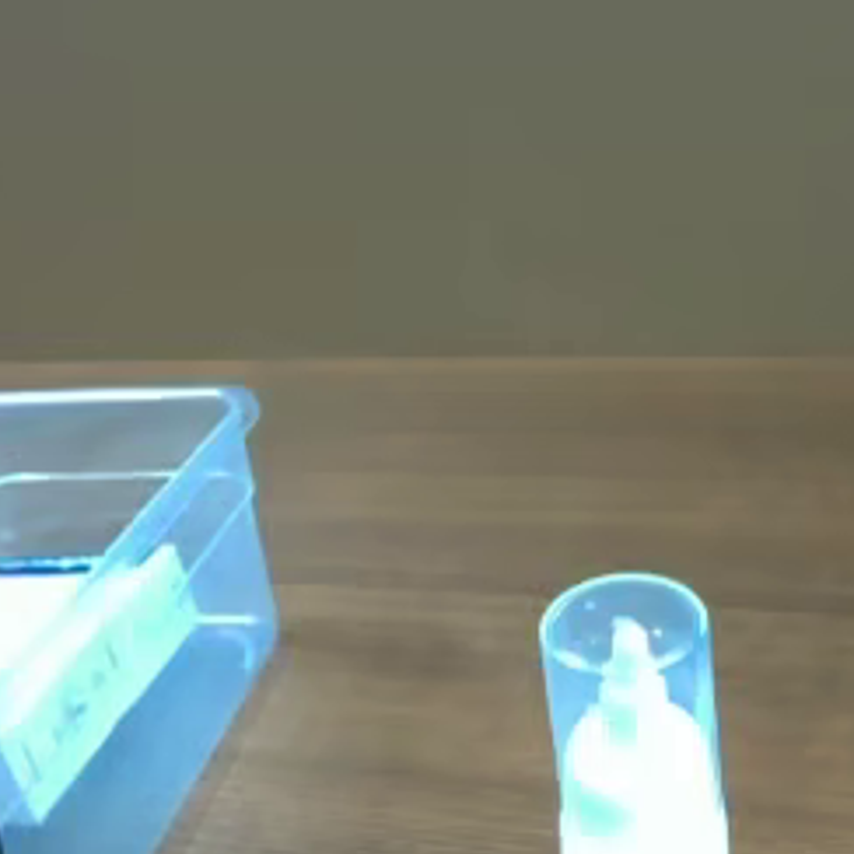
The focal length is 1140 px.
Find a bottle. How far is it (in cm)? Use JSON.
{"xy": [624, 624], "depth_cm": 19.5}
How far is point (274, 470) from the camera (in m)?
0.556
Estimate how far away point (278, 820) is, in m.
0.344
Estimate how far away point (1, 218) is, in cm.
68.6
